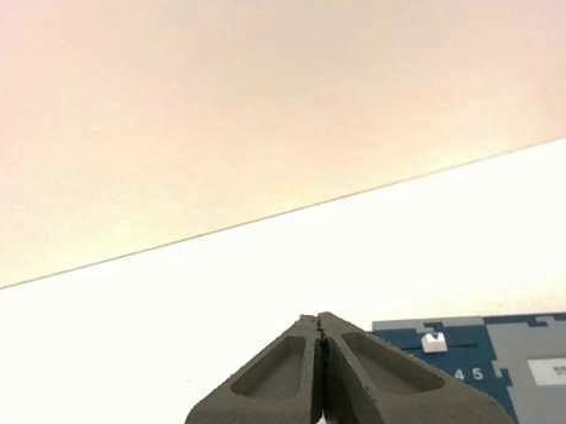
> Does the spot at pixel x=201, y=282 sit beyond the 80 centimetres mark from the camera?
no
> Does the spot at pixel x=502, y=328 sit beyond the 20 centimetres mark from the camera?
yes
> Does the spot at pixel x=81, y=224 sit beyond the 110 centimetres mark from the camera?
no
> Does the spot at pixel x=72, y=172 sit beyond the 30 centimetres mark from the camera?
yes
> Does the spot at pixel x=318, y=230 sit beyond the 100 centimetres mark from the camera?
no
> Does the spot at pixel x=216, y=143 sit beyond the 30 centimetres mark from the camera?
yes
